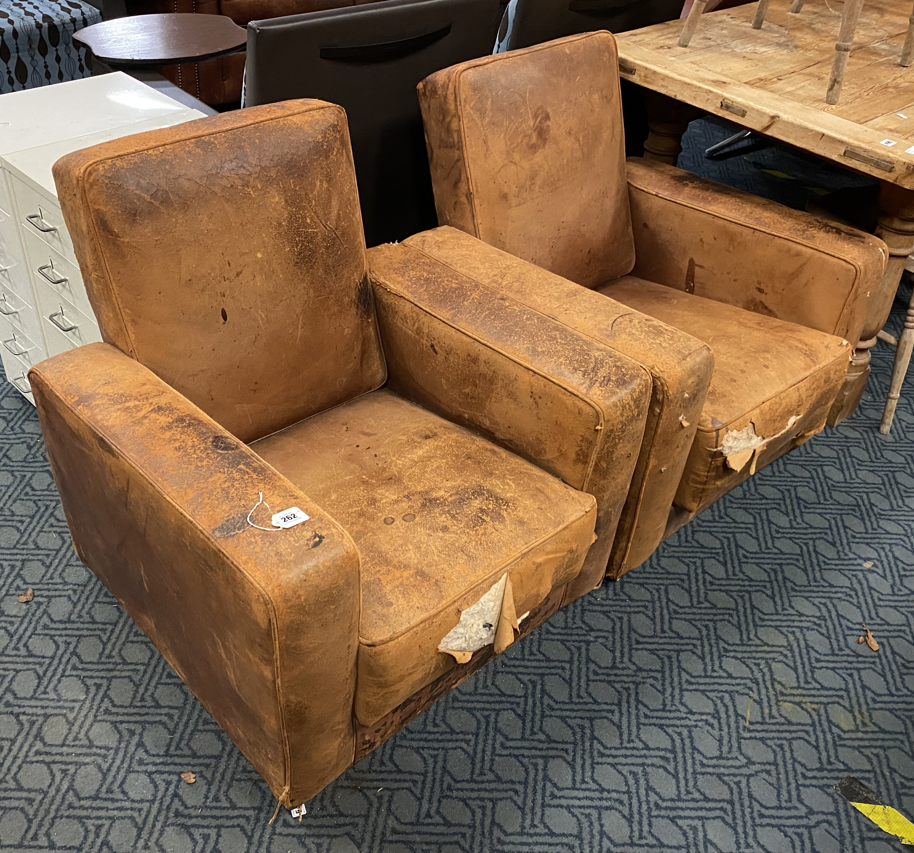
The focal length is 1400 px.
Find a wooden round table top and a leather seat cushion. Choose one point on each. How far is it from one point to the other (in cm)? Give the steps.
Wooden round table top: at (163, 38), depth ≈ 384.3 cm
Leather seat cushion: at (427, 529), depth ≈ 242.4 cm
Gap in the image plane ≈ 145.9 cm
Depth gap = 384.3 - 242.4 = 141.9 cm
Total distance = sqrt(gap in the image plane^2 + depth gap^2) = sqrt(145.9^2 + 141.9^2) = 203.5 cm
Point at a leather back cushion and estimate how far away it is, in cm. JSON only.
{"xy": [232, 260], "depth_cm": 246.8}
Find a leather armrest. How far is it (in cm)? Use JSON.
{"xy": [208, 560], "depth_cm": 212.9}
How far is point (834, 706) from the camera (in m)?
2.756
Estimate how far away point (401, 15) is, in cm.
280.5
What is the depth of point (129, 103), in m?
3.088
